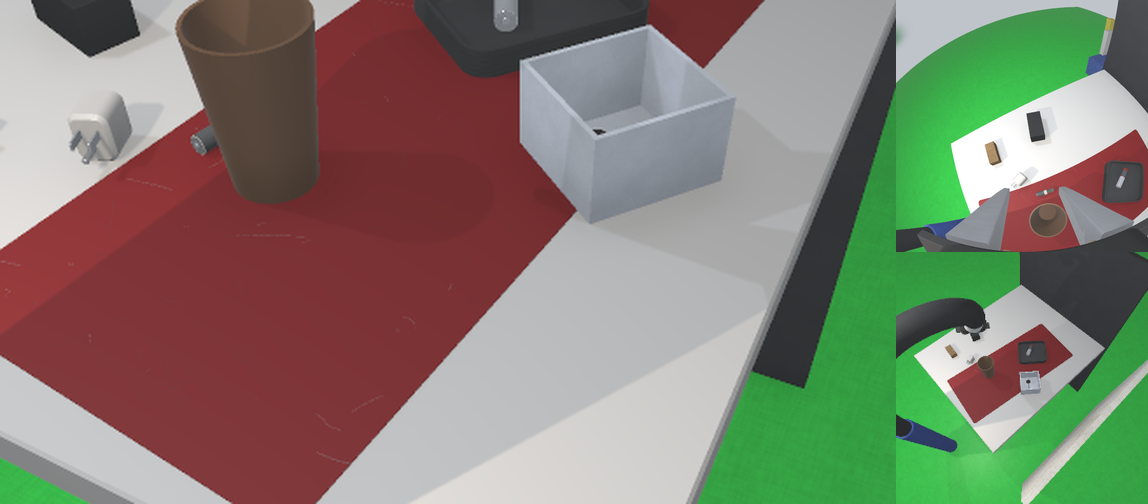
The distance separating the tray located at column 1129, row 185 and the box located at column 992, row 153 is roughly 46 cm.
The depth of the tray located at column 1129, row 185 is 29 cm.
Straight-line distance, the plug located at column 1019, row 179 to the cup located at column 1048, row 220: 15 cm.
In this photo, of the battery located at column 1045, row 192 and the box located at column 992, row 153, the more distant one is the box.
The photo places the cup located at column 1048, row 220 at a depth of 29 cm.
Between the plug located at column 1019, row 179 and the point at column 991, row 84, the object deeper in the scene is the point at column 991, row 84.
